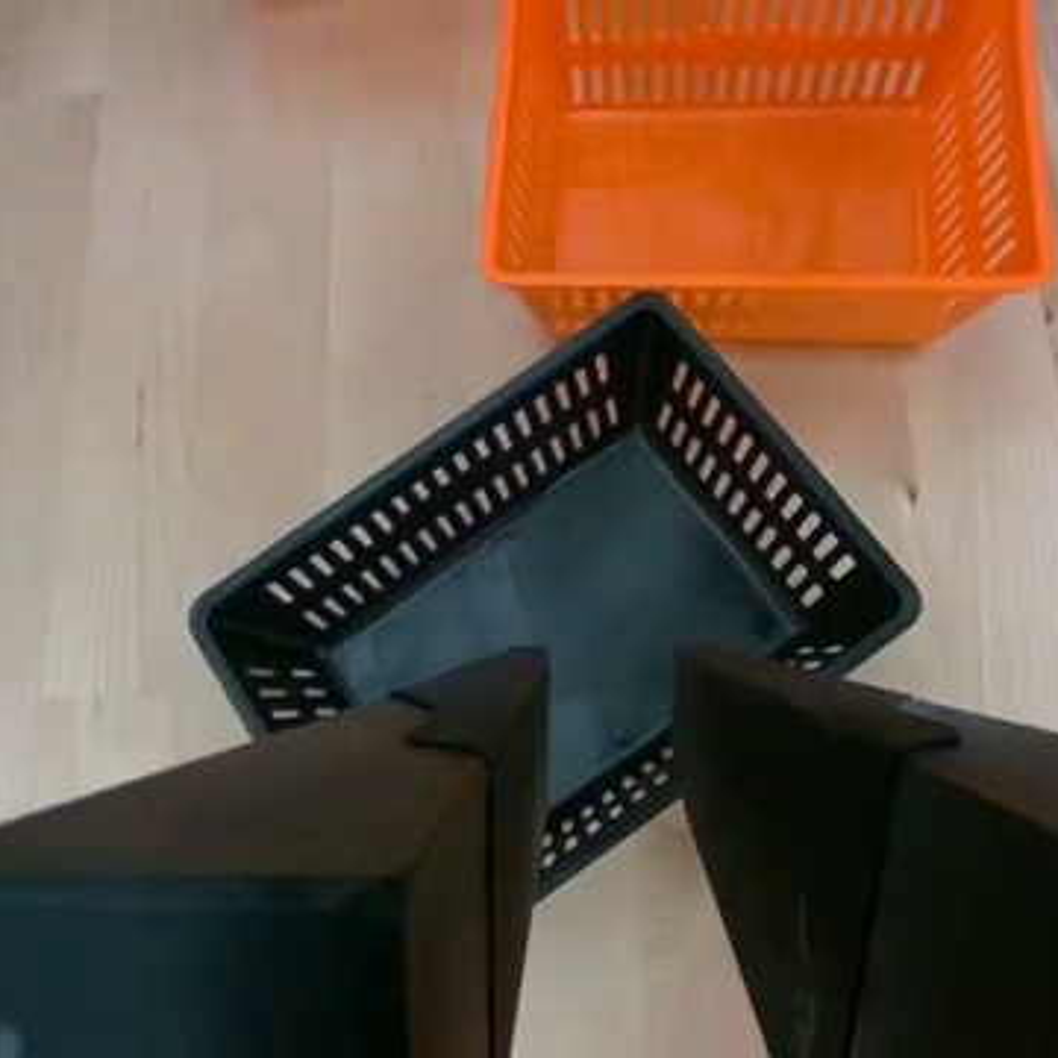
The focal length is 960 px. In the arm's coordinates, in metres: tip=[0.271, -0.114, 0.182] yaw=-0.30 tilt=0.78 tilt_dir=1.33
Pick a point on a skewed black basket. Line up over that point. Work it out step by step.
Skewed black basket: at (609, 524)
Where the gripper would land: (592, 840)
Gap right in the picture ≈ 0.010 m
Gap up in the picture ≈ 0.100 m
Picture right, in the arm's axes = (cos(yaw), sin(yaw)) = (cos(-0.30), sin(-0.30)) = (0.955, -0.296)
Picture up, in the arm's axes = (-sin(yaw), cos(yaw)) = (0.296, 0.955)
Move = gap right × picture right + gap up × picture up = 0.010 × (0.955, -0.296) + 0.100 × (0.296, 0.955) = (0.039, 0.093) m
Target = tip + move = (0.271, -0.114) + (0.039, 0.093) = (0.310, -0.021) m
Distance to move = √(0.039² + 0.093²) = 0.101 m
Lined up before moving (within 0.02 m)? 0.101 ≥ 0.02, so no
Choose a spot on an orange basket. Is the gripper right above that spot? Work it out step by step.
Orange basket: at (765, 157)
Where the gripper would land: (592, 840)
Gap right in the picture ≈ 0.070 m
Gap up in the picture ≈ 0.234 m
Picture right, in the arm's axes = (cos(yaw), sin(yaw)) = (cos(-0.30), sin(-0.30)) = (0.955, -0.296)
Picture up, in the arm's axes = (-sin(yaw), cos(yaw)) = (0.296, 0.955)
Move = gap right × picture right + gap up × picture up = 0.070 × (0.955, -0.296) + 0.234 × (0.296, 0.955) = (0.136, 0.203) m
Target = tip + move = (0.271, -0.114) + (0.136, 0.203) = (0.407, 0.089) m
Distance to move = √(0.136² + 0.203²) = 0.244 m
Lined up (within 0.02 m)? 0.244 ≥ 0.02, so no
